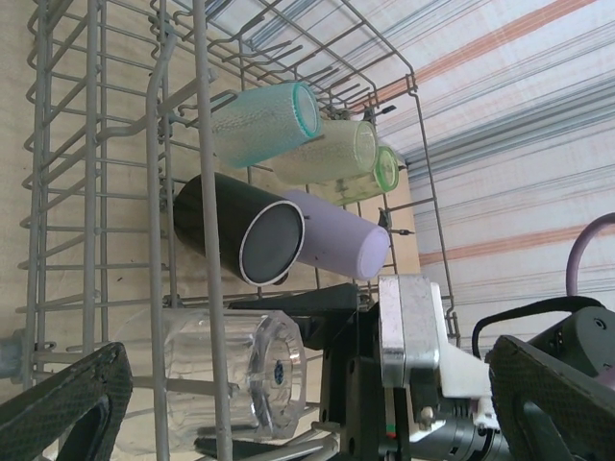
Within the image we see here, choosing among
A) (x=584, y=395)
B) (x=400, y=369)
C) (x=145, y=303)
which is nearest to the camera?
(x=584, y=395)

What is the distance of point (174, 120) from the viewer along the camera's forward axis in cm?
37.2

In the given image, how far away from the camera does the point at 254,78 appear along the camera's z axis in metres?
0.551

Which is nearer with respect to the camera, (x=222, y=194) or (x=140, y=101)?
(x=222, y=194)

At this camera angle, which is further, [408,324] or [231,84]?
[231,84]

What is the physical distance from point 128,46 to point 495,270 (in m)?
0.807

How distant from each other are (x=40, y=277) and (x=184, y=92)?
0.219 m

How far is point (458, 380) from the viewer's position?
0.473ft

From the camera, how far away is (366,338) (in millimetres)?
222

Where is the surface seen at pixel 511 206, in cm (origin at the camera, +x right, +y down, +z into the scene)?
(46.6, -4.7, 83.2)

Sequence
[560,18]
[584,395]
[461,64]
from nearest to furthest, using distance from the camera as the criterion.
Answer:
[584,395], [560,18], [461,64]

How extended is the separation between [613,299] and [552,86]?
0.423m

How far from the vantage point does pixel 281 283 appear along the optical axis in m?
0.483

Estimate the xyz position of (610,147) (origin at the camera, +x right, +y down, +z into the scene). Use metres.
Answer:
(0.611, -0.160, 0.737)

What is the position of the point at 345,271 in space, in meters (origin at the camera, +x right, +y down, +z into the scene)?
(0.043, 0.044, 0.385)

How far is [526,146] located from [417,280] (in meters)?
0.830

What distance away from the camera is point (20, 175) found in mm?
294

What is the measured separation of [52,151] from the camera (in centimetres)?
31.4

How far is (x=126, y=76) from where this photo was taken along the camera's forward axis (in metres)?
0.382

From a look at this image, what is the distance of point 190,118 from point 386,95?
0.446 m

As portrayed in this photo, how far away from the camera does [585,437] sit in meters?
0.063

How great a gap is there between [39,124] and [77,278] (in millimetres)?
130

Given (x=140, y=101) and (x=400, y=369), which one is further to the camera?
(x=140, y=101)
